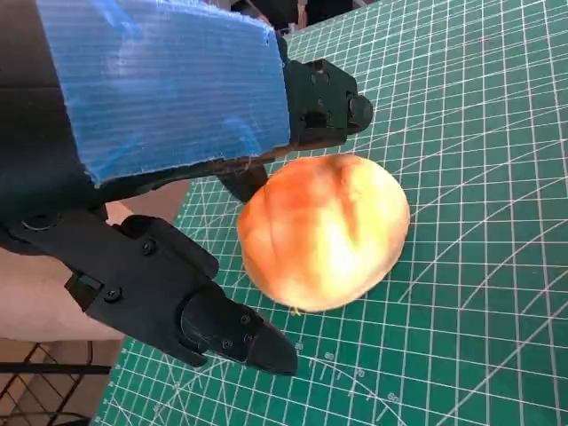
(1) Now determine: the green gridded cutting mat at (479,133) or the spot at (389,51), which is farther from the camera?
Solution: spot at (389,51)
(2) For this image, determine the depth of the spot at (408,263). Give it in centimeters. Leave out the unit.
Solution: 15.9
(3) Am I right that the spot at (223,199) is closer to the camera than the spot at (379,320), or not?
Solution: no
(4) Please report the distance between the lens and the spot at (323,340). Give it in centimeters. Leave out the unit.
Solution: 16.1
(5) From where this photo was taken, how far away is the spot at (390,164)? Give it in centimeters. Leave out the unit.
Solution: 19.0
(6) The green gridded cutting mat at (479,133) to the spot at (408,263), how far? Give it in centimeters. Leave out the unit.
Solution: 7.6
